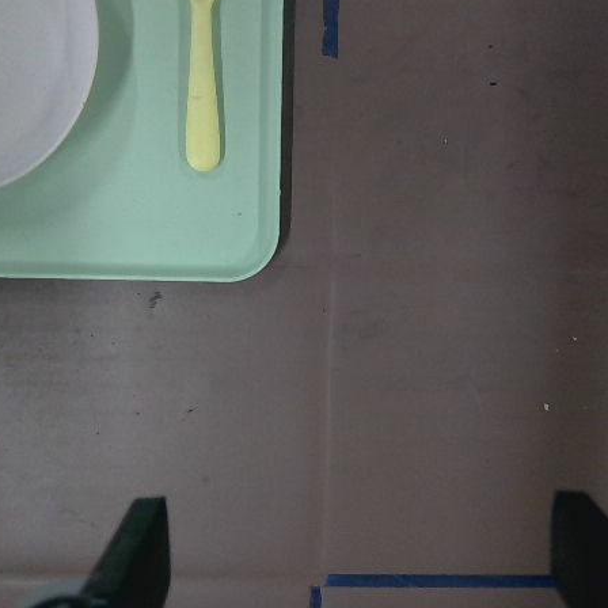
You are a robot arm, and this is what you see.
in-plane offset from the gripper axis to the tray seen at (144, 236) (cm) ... left: 12.4; up: 5.9
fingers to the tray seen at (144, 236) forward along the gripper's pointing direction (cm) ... 27.3
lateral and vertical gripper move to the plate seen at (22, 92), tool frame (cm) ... left: 19.9; up: 15.2
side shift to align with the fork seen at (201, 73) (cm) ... left: 8.3
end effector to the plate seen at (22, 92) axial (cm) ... 26.6
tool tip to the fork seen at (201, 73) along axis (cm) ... 26.8
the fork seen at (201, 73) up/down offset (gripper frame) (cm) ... up: 16.4
